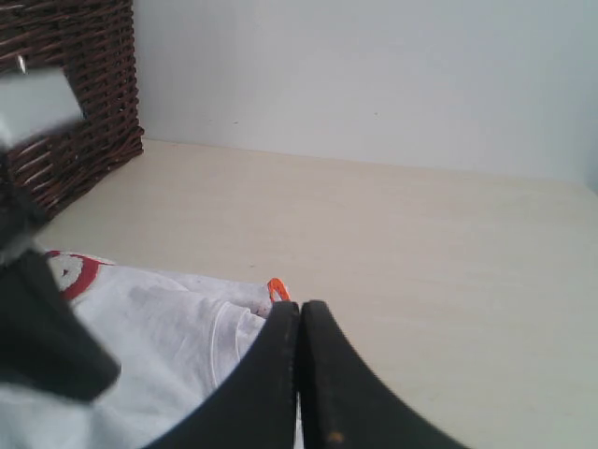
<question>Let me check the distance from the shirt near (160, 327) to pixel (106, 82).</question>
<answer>approx. 34.9 cm</answer>
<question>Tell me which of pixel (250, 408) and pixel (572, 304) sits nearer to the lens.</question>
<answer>pixel (250, 408)</answer>
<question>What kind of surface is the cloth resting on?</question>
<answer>It is resting on a plain, light beige tabletop.</answer>
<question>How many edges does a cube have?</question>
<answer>12 edges</answer>
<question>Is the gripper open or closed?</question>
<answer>It looks open.</answer>
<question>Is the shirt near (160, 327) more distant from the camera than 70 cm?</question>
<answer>no</answer>
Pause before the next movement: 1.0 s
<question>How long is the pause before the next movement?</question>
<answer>The pause is 1.0 s.</answer>
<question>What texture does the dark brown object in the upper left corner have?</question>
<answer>It has a woven, wicker-like texture.</answer>
